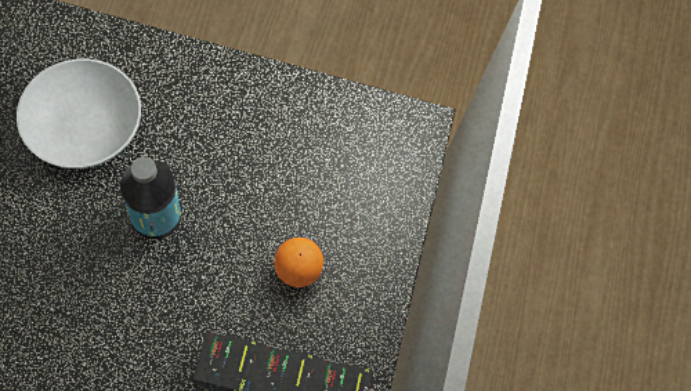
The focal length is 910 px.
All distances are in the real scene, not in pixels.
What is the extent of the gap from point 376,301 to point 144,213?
1.103ft

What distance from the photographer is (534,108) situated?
2.396m

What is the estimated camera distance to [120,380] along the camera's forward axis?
117.6 centimetres

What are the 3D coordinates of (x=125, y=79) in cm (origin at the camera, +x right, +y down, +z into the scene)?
(-31.7, -16.7, 129.3)

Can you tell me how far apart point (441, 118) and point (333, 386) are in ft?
1.484

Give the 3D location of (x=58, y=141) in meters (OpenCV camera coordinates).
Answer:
(-0.410, -0.077, 1.285)

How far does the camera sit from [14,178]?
1263 mm

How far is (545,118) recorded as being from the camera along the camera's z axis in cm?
238.8

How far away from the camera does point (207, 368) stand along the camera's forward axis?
1.120 m

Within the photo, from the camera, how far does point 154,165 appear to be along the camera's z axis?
43.70 inches

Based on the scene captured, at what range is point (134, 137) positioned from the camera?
1.304m

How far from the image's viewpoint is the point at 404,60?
2.413 meters
